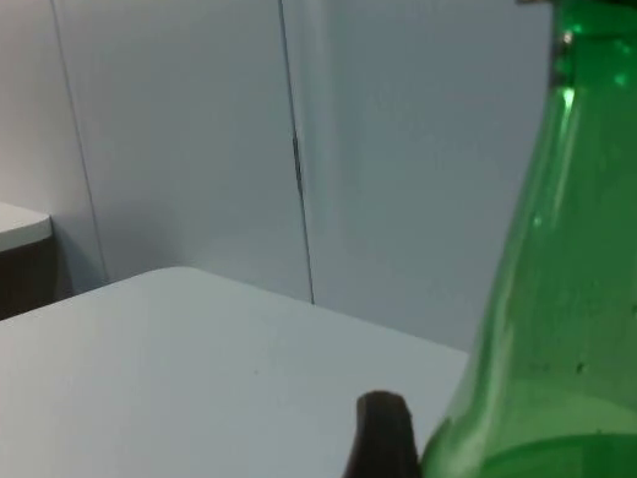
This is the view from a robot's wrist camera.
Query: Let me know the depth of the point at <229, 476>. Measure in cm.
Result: 39.3 cm.
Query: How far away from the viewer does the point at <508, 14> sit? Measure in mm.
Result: Its depth is about 419 mm.
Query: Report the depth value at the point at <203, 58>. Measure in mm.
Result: I'd estimate 639 mm.
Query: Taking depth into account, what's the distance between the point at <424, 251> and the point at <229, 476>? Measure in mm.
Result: Somewhere around 203 mm.
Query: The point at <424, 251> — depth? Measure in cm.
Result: 51.0 cm or so.
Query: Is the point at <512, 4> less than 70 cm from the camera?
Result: Yep
